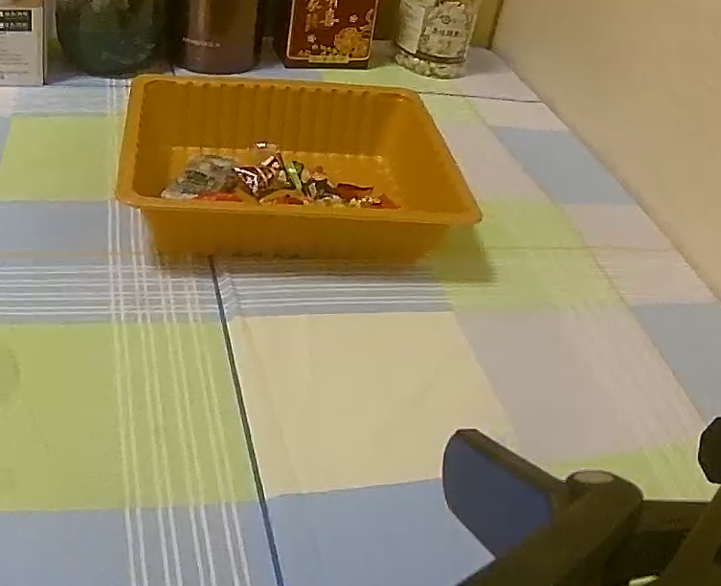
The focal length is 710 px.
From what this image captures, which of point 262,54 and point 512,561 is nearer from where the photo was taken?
point 512,561

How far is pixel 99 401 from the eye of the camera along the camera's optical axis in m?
0.41

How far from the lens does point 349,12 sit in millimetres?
786

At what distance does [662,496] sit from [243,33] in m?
0.63

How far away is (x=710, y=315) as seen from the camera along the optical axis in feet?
2.01

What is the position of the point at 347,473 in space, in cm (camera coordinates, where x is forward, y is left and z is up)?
(41.8, 0.6, -10.7)

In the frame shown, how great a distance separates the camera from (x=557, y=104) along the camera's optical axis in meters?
0.86

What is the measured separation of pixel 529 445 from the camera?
462mm

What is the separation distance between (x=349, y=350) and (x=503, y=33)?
2.151 feet

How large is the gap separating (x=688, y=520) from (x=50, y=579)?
0.33 m

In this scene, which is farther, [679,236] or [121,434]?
[679,236]

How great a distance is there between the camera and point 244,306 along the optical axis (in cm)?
50.5

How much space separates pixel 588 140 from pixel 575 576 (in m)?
0.81

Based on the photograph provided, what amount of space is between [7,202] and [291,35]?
0.40m

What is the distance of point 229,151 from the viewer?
652 millimetres

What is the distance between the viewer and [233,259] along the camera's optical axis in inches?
21.32

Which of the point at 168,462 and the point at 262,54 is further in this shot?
the point at 262,54

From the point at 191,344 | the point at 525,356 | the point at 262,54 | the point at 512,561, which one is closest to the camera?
the point at 512,561

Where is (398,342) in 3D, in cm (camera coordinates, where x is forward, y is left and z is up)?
(51.0, -2.8, -3.5)

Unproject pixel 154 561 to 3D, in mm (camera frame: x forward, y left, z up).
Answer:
(346, 103, -142)

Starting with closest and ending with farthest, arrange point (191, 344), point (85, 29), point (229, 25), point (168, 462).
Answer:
point (168, 462) → point (191, 344) → point (85, 29) → point (229, 25)

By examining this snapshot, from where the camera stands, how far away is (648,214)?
0.73m

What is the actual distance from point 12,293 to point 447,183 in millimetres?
346
